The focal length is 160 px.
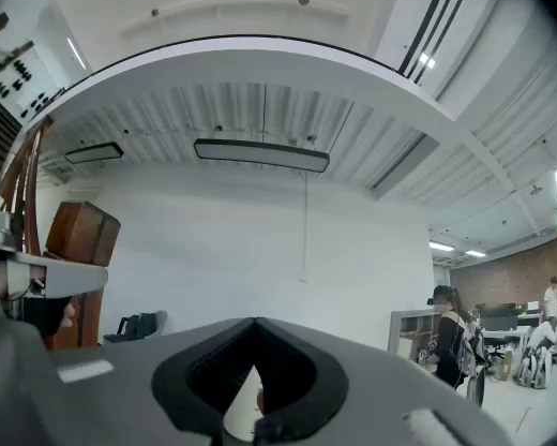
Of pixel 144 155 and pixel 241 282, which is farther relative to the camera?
pixel 144 155

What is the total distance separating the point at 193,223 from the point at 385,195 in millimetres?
2265

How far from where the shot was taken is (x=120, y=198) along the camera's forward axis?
60.52 inches

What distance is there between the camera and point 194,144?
117.6cm

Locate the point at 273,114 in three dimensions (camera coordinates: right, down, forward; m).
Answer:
(-0.023, -0.958, 1.294)

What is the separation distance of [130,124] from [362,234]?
9.469 feet

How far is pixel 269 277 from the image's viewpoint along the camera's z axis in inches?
57.52

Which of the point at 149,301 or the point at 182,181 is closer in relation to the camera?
the point at 149,301

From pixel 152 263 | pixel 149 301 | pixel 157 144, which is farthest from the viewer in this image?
pixel 157 144

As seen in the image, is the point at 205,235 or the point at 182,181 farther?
the point at 182,181

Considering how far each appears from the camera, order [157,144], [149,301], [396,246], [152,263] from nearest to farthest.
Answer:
[149,301] < [152,263] < [157,144] < [396,246]

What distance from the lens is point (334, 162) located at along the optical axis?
1.753 m

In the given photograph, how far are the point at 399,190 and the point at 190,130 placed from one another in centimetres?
242.3

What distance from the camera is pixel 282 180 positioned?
190.8 centimetres

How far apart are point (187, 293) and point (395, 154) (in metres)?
2.529

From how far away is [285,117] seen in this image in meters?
1.317

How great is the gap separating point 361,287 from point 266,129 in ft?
6.061

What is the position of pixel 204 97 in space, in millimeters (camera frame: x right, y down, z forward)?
(-595, -1093, 1109)

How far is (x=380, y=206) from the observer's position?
1.992 metres

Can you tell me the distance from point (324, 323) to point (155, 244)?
74.64 inches

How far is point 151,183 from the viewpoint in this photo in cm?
167.7

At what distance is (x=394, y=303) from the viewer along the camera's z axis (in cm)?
152.0

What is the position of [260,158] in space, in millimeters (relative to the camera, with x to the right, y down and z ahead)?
(-142, -554, 1328)
